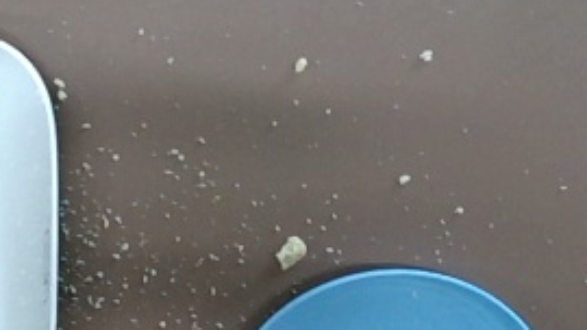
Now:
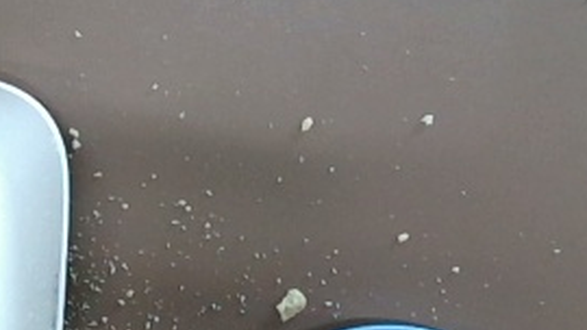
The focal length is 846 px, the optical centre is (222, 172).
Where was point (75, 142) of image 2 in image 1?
[60, 92]
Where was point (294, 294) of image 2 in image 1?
[294, 241]
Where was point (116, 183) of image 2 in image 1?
[105, 134]
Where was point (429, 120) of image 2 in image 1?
[428, 56]
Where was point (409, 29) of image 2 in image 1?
out of view
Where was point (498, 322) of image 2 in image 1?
[505, 263]
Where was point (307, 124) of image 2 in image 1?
[301, 65]
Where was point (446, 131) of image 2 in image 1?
[446, 66]
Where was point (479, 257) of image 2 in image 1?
[483, 196]
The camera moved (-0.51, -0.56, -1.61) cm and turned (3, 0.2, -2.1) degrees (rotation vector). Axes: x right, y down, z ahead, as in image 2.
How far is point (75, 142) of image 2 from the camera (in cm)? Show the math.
Same point in image 1: (60, 92)
Lens distortion: small
Without the rotation = (60, 92) rotated by (-3, -0.2, 2.1) degrees = (60, 131)
Parallax in x = 60 - 75 = -15 px
Pixels from centre = 60 - 222 = -162 px
Depth = (focal length * move right - pixels from centre * move ahead) / parallax = (846 * (-0.51) - (-162) * (-1.61)) / (-15) = (-431.46 - 260.82) / (-15) = -692.28 / (-15) = 46.2 cm
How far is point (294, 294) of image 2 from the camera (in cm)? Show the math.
Same point in image 1: (294, 241)
Lens distortion: small
Without the rotation = (294, 241) rotated by (-3, -0.2, 2.1) degrees = (288, 288)
Parallax in x = 288 - 294 = -6 px, too small to triangulate
Estimated depth ≈ 49.0 cm
